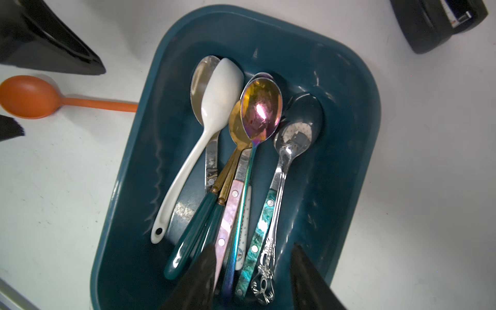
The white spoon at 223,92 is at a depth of 15.8cm.
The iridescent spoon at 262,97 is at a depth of 15.7cm.
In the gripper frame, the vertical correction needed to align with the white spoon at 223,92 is 6.4cm up.
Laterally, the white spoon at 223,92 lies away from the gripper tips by 2.4cm left.
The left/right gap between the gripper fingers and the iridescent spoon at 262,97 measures 1.2cm right.
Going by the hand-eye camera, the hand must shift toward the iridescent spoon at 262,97 up.
